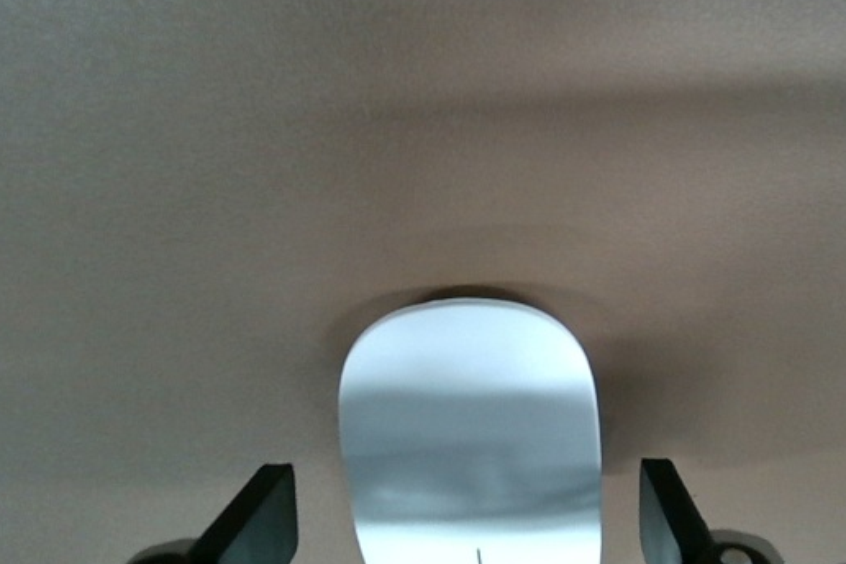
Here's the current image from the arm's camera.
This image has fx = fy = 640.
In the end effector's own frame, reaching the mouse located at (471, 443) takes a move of 1 mm right, 16 mm up and 16 mm back.
